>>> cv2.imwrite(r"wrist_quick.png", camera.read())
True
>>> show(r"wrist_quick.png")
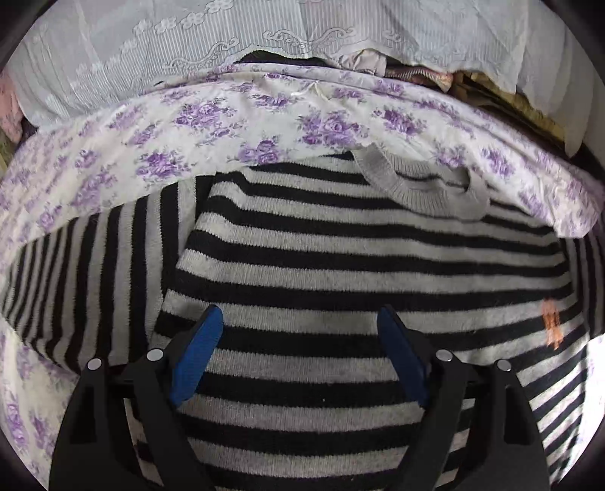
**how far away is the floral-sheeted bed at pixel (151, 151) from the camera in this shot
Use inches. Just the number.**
8

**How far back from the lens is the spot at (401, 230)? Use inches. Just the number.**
6

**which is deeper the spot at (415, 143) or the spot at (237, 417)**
spot at (415, 143)

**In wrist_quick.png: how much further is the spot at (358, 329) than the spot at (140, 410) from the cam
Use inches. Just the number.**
3

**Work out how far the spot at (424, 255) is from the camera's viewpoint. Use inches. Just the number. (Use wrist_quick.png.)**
6

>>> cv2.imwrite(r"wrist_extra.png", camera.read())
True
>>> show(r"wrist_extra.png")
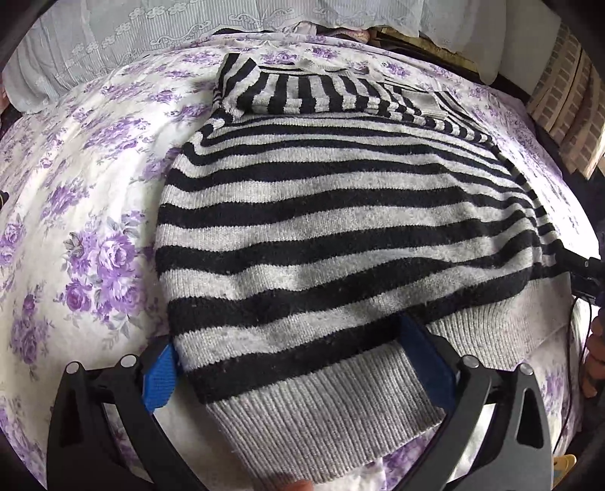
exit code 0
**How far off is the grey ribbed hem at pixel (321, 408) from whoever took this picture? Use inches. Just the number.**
3

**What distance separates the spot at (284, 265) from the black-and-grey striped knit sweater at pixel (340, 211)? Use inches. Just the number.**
2

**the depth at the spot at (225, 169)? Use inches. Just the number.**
5

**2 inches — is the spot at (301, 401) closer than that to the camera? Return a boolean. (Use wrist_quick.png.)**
False

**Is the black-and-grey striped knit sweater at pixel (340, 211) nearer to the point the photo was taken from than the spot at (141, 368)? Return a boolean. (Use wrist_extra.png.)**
False

